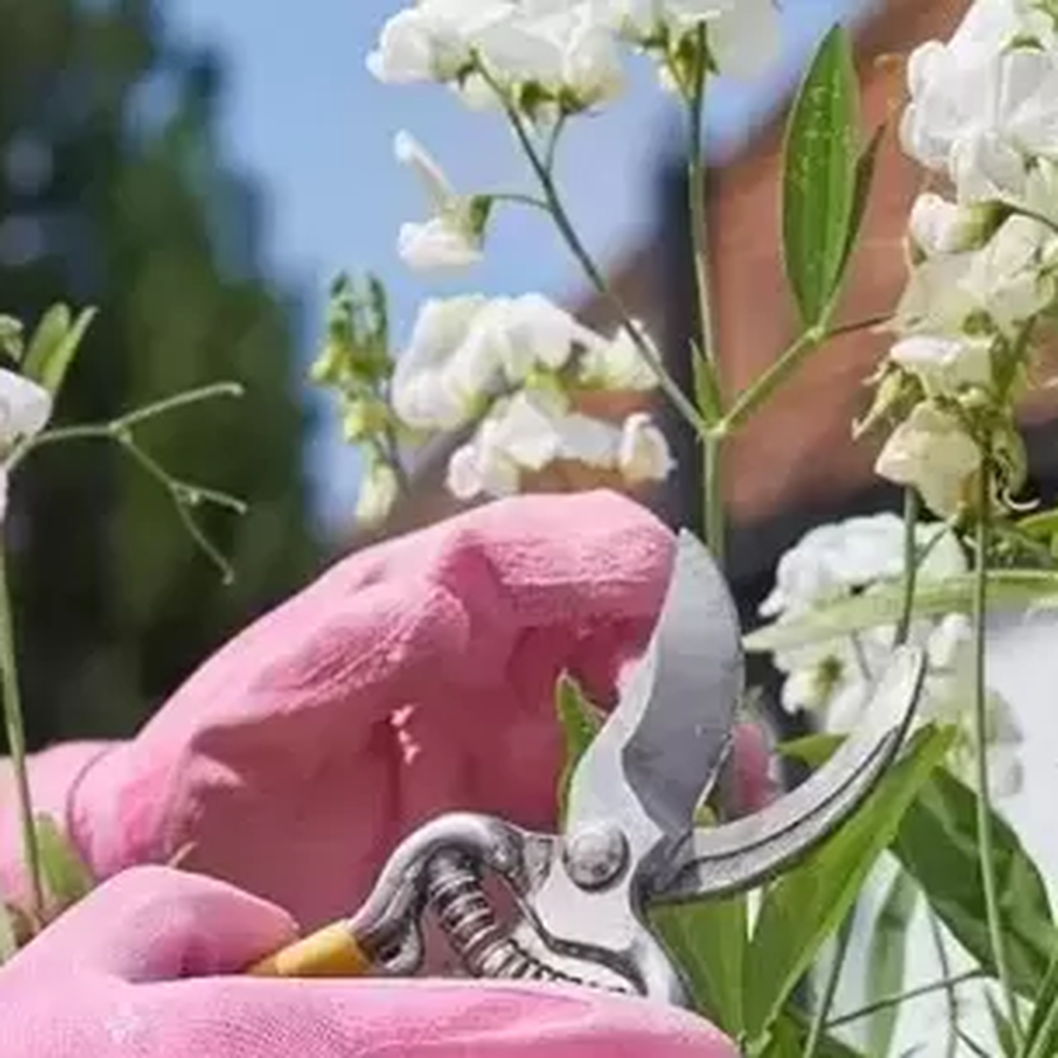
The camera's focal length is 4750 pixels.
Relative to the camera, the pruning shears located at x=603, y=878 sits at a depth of 77.7 cm.
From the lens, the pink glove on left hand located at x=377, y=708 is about 101.6 cm away.
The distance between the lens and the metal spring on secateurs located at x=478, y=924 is 79.7 cm.
